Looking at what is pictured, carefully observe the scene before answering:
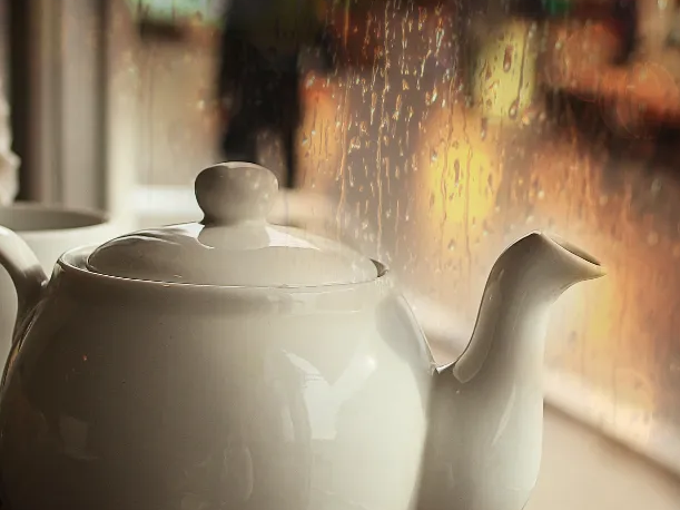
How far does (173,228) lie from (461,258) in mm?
237

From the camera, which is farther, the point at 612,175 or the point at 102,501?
the point at 612,175

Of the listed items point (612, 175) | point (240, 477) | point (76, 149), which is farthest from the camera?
point (76, 149)

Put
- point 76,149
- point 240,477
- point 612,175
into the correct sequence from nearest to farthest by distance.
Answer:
point 240,477
point 612,175
point 76,149

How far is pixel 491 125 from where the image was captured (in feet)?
2.26

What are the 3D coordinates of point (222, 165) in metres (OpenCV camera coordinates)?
(-0.04, -0.03, 0.51)

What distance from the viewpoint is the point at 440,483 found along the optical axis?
499 millimetres

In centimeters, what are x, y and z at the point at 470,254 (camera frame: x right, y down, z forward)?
(7, 0, 72)

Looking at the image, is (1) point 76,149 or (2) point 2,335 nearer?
(2) point 2,335

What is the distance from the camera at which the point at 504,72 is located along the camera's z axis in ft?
2.23

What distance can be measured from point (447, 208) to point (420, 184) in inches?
1.0

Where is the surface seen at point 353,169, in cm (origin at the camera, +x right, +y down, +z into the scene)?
(1, -5, 82)

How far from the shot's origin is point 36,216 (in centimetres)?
73

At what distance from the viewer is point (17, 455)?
1.66 ft

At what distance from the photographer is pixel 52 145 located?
1496 millimetres

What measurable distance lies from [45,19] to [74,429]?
1.07 m

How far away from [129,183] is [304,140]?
52 cm

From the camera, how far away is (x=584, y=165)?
0.63 metres

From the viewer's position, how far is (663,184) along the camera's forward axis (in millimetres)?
570

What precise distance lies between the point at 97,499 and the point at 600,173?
27cm

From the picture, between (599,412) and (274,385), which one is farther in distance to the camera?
(599,412)

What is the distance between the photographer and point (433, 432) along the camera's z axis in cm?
50

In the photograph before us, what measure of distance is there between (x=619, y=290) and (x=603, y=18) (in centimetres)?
12
